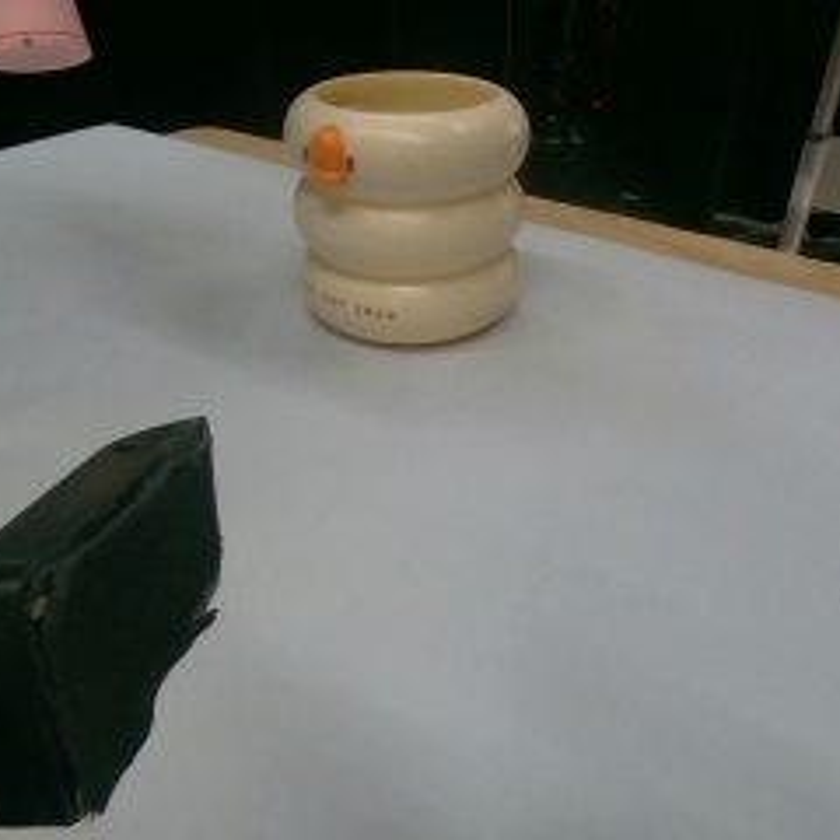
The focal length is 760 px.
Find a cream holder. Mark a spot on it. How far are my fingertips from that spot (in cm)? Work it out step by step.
Where the fingertips would meet: pixel (521, 463), depth ≈ 11.2 cm
Cream holder: pixel (407, 141), depth ≈ 28.5 cm
Forward = object depth − fingertip depth = 28.5 − 11.2 = 17.3 cm
Right of the fingertips ≈ -2.9 cm
Down from the fingertips ≈ -11.0 cm
Total distance = √(forward² + right² + down²) = √(17.3² + (-2.9)² + (-11.0)²) = 20.7 cm
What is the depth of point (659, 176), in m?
1.914
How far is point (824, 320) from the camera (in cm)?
36.8
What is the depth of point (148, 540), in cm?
7.6
